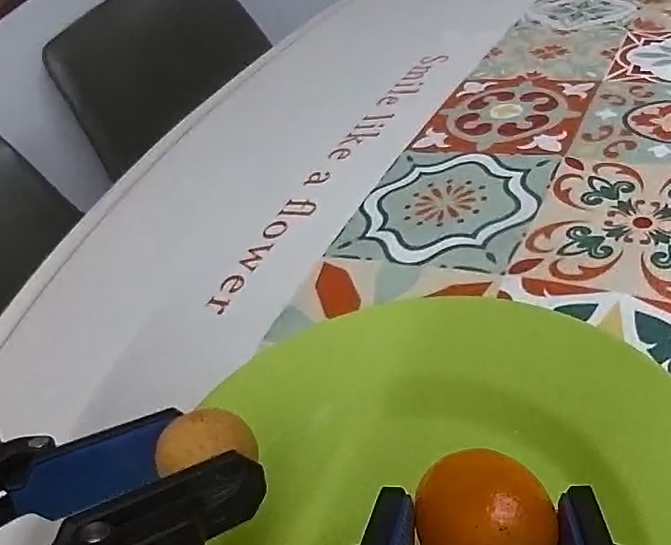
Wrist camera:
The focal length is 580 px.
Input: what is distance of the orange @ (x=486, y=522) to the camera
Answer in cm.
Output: 10.2 cm
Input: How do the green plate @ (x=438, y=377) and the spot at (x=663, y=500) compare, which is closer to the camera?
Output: the spot at (x=663, y=500)
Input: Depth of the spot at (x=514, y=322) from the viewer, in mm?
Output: 190 mm
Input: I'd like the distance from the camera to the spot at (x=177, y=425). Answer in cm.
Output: 15.4 cm
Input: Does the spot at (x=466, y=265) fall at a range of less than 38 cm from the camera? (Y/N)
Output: Y
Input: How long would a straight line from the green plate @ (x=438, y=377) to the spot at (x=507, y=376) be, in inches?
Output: 1.0 in
